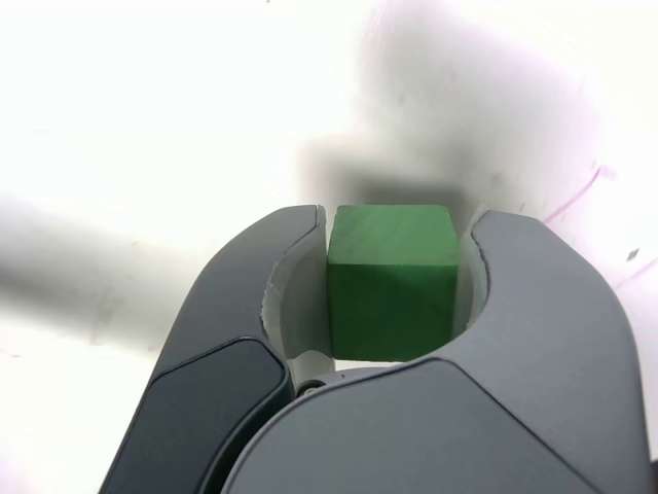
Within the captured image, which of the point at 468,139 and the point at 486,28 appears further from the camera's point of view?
the point at 468,139

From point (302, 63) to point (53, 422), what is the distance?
44.7cm

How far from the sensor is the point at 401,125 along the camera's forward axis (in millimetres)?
193

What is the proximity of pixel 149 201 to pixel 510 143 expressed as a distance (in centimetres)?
20.2

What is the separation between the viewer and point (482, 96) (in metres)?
0.18

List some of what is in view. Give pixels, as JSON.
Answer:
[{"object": "green cube", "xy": [392, 280]}]

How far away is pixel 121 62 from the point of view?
0.20m

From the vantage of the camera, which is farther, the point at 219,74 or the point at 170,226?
the point at 170,226

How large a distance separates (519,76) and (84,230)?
0.874 ft

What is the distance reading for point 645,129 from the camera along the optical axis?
0.579ft

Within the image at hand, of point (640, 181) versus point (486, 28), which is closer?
point (486, 28)

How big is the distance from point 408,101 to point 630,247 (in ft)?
0.46

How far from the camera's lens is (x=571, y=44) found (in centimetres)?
16.3

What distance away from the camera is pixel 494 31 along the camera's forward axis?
0.542ft

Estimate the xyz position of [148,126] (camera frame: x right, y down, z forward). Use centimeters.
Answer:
(-9.5, -6.5, 21.4)

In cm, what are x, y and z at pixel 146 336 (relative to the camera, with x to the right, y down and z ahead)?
(-14.0, 6.9, 31.3)

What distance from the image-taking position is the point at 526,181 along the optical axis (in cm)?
19.8

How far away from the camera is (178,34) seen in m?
0.19
